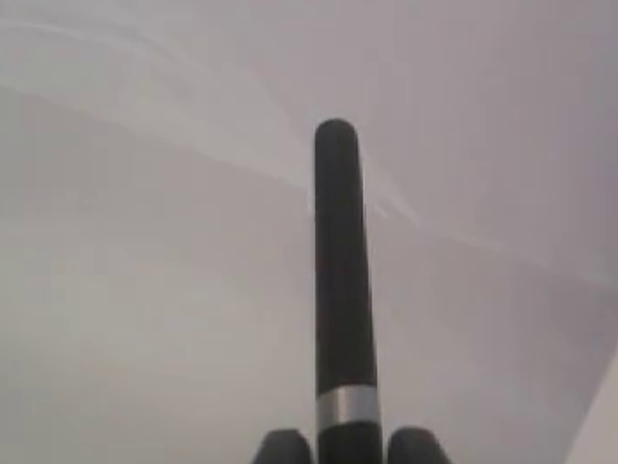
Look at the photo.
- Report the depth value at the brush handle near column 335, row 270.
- 13.0 cm
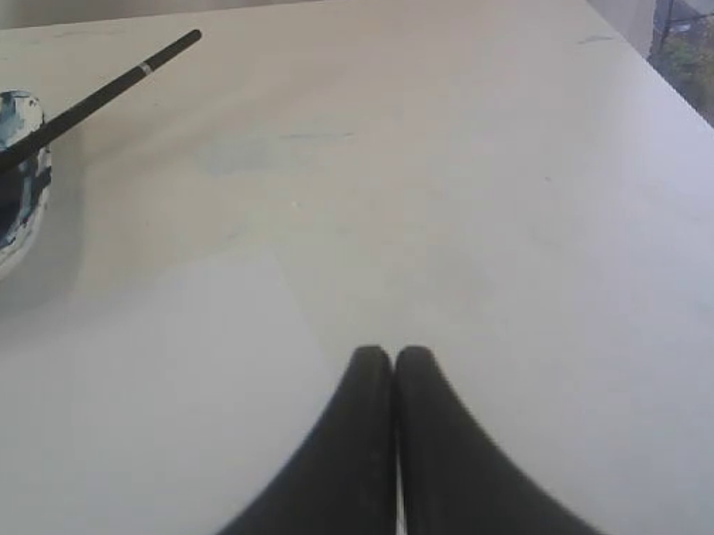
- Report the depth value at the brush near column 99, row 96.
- 45.5 cm
